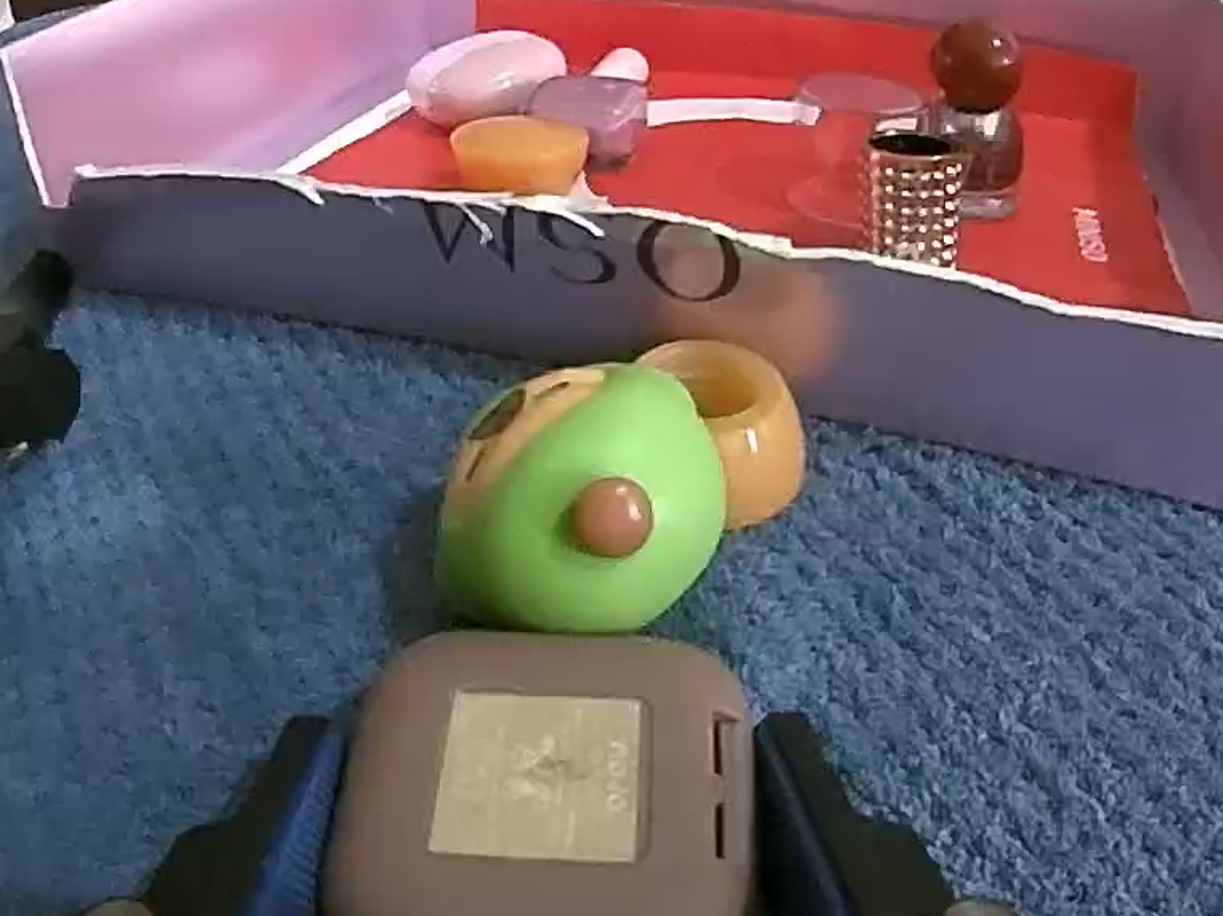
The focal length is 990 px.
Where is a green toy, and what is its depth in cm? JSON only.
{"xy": [588, 485], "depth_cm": 11.9}
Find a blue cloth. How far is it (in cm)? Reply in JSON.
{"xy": [1114, 689], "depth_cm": 12.9}
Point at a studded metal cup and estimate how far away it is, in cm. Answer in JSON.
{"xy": [909, 167], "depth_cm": 21.0}
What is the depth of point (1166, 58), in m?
0.275
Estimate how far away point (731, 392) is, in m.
0.167
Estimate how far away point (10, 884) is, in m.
0.113
